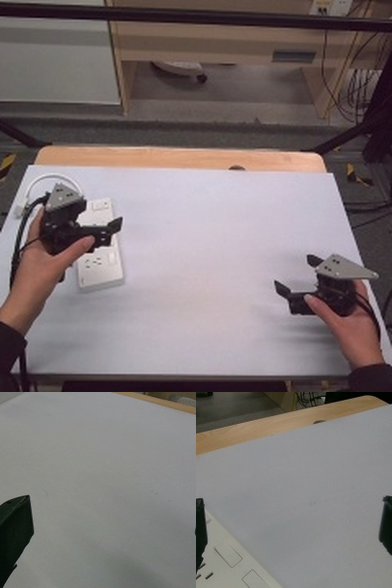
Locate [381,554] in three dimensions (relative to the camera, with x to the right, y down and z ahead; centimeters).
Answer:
(10.3, 7.7, 25.7)

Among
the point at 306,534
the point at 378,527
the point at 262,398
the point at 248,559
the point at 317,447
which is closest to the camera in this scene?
the point at 248,559

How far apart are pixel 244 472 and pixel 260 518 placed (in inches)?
3.56

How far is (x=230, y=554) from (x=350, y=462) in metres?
0.260

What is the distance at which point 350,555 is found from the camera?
9.84 inches

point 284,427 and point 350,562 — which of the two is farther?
point 284,427

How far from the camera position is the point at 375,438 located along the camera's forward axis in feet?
1.426

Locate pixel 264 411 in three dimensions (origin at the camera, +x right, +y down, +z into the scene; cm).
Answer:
(-24.2, -62.2, 166.6)

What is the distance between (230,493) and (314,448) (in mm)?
179

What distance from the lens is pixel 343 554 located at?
0.250 metres

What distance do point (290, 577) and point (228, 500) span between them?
0.428 feet

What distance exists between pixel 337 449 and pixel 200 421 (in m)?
1.386

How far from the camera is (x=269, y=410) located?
1.684 metres

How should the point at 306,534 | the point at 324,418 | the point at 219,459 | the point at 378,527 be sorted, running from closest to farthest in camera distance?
1. the point at 306,534
2. the point at 378,527
3. the point at 219,459
4. the point at 324,418

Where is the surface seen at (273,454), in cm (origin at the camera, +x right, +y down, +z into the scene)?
(-3.6, -6.1, 36.1)

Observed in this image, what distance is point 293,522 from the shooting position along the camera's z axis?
10.61 inches

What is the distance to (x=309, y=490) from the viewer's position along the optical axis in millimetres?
314

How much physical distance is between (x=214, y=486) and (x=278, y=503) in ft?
0.315

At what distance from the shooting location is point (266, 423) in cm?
46.4

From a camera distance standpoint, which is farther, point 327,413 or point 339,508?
point 327,413

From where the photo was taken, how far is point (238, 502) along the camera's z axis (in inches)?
11.00

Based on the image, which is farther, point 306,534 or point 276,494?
point 276,494

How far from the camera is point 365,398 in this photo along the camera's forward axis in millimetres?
615
